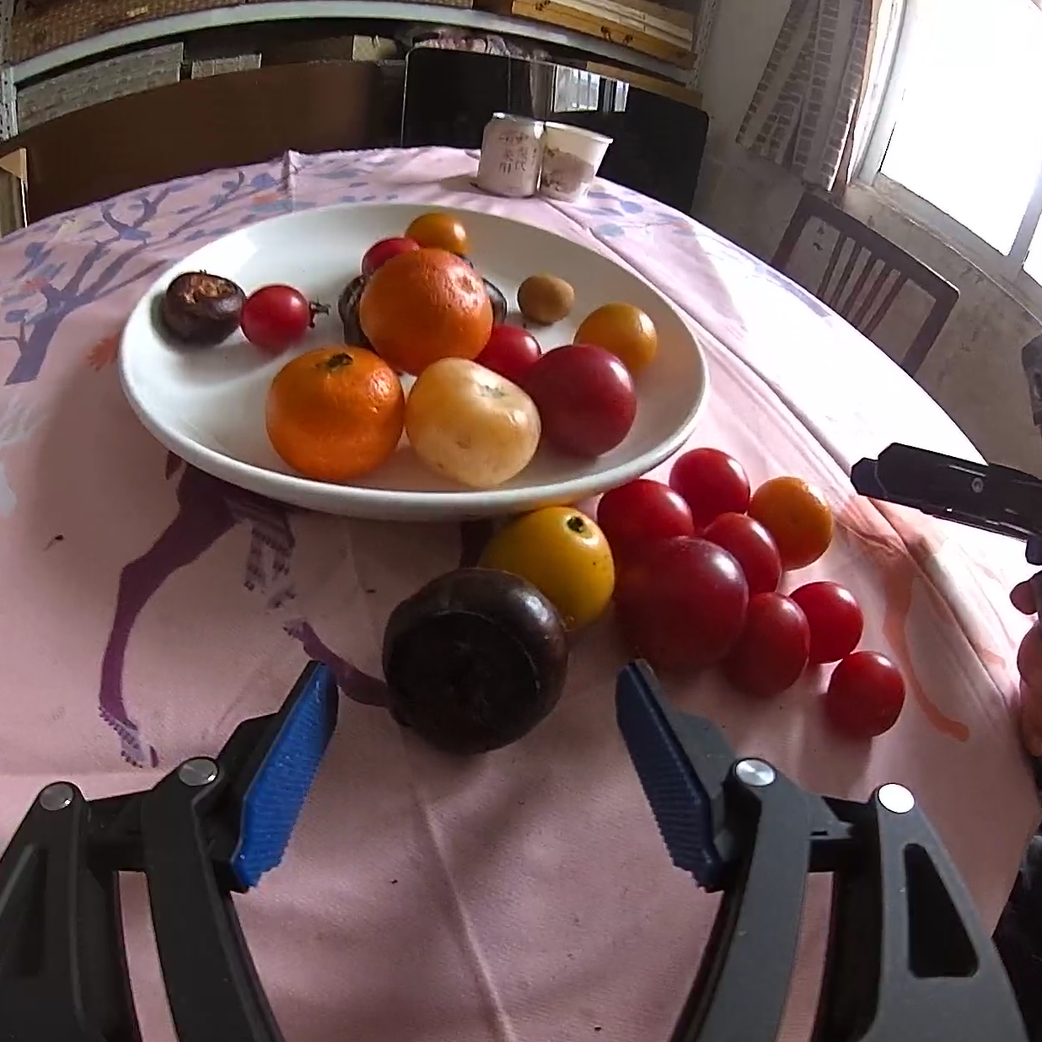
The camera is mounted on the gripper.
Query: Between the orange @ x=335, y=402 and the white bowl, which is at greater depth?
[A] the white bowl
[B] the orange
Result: A
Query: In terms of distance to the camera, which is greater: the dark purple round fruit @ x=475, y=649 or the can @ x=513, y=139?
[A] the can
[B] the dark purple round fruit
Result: A
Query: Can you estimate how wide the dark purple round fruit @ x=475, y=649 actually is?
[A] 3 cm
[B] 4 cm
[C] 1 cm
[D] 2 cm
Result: B
